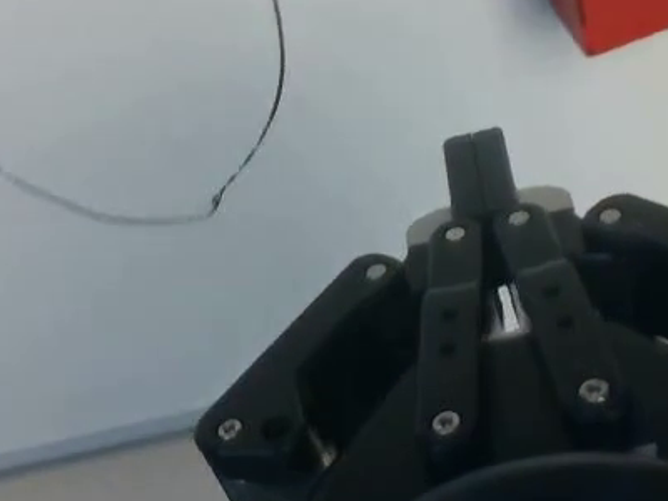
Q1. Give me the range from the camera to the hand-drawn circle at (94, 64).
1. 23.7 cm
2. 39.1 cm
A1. 2

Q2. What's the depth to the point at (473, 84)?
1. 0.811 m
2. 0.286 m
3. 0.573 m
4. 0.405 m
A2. 4

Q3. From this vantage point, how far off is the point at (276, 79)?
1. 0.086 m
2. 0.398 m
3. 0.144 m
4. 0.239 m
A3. 2

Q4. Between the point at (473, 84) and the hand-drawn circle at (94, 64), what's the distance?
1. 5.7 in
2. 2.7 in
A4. 1

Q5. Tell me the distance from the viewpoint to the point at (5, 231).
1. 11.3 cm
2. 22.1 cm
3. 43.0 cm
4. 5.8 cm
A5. 3

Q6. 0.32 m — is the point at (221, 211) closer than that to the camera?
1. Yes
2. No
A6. 2

